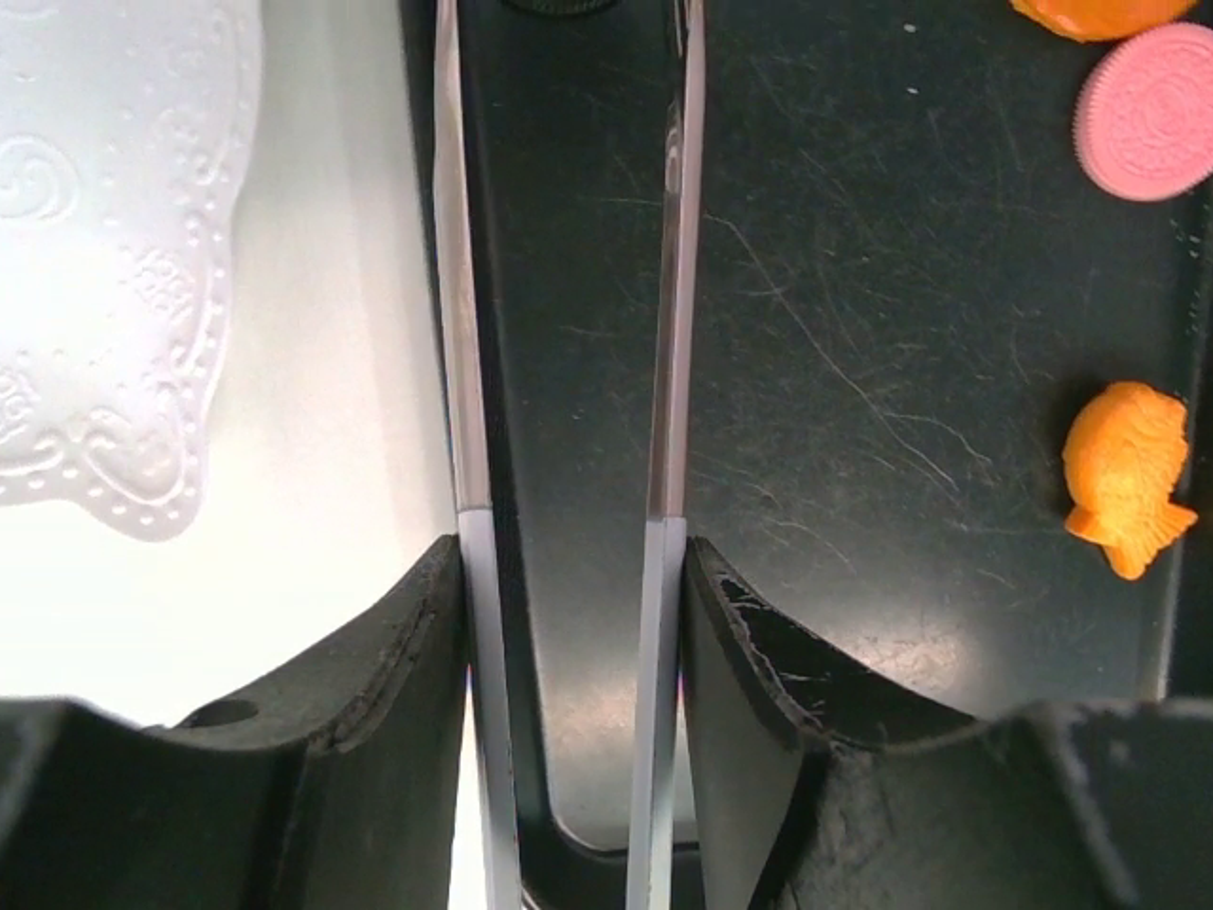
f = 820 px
Compared with the black tray located at <935, 285>, is the pink cookie on the right or the left in the picture?
a. right
b. left
a. right
Would the orange pastry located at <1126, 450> be narrow enough for fingers opened to 6 cm?
a. No
b. Yes
b. Yes
In the image, is the pink cookie down or up with respect to the orange pastry?
a. down
b. up
b. up
Using the black tray located at <935, 285> as the anchor, say whether the orange pastry is right or left of it in the image.
a. left
b. right
b. right
If the pink cookie were slid to the black tray located at <935, 285>, which way would it move in the image, down or up?
a. up
b. down
b. down
